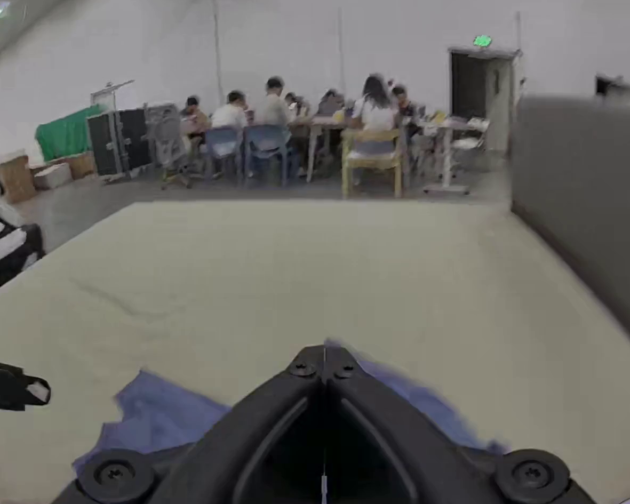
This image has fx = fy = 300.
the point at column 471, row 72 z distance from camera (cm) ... 501.1
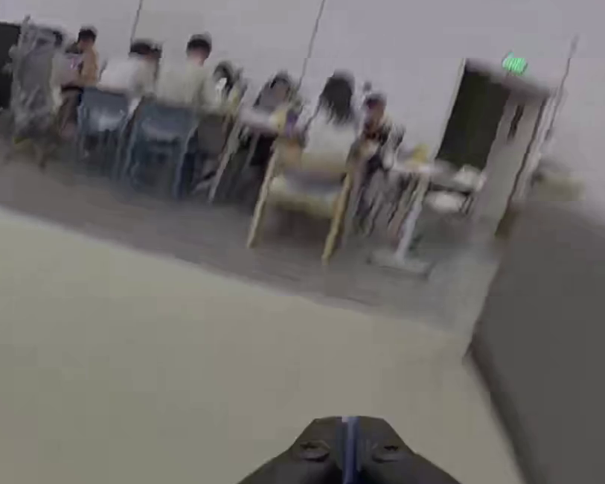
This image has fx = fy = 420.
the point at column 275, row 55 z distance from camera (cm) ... 534.4
